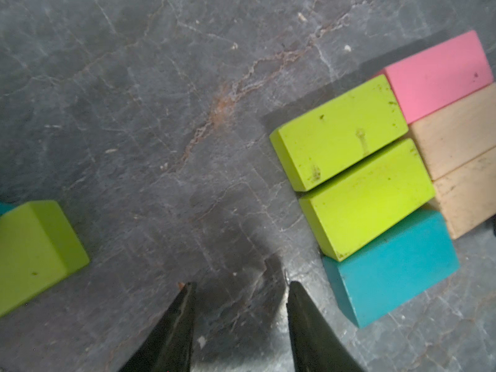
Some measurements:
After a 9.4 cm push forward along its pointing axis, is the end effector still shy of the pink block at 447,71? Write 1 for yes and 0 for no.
0
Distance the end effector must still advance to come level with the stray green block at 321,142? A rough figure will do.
approximately 3 cm
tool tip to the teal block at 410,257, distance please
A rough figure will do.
approximately 8 cm
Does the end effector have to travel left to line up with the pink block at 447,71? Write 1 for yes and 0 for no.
0
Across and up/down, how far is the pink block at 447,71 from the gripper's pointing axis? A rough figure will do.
right by 11 cm, up by 9 cm
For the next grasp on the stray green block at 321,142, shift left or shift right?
right
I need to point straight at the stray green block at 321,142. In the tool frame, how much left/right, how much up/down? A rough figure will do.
right by 4 cm, up by 6 cm
